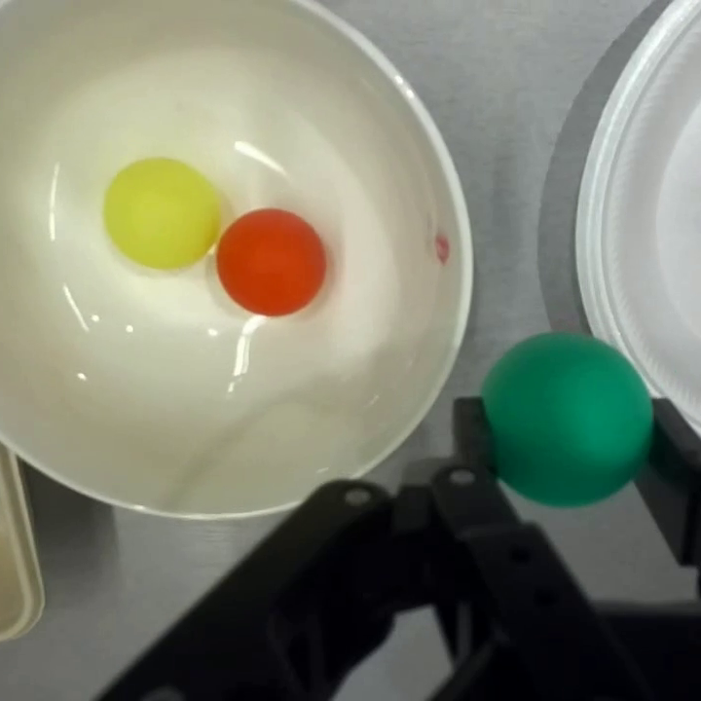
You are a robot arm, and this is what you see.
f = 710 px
If paint floods the photo upward from the bottom, does the green ball seen at (x=565, y=420) stay clear of it longer than the red ball seen at (x=273, y=262)?
(A) no
(B) yes
Answer: (A) no
On a slide of this picture viewed from its printed side, which way from the green ball seen at (x=565, y=420) is the red ball seen at (x=273, y=262), right or left?
(A) right
(B) left
Answer: (B) left
Raising the minimum range of a depth filter until one of the green ball seen at (x=565, y=420) or the red ball seen at (x=273, y=262) is dropped, which goes first?
(A) the red ball
(B) the green ball
Answer: (B) the green ball
If the green ball seen at (x=565, y=420) and the red ball seen at (x=273, y=262) were packed in a box in reverse order from how the photo shows them, which side would the green ball seen at (x=565, y=420) be on, left or right?
(A) left
(B) right
Answer: (A) left
Considering only the green ball seen at (x=565, y=420) and the red ball seen at (x=273, y=262), is the red ball seen at (x=273, y=262) in the foreground or the background?
(A) the foreground
(B) the background
Answer: (B) the background
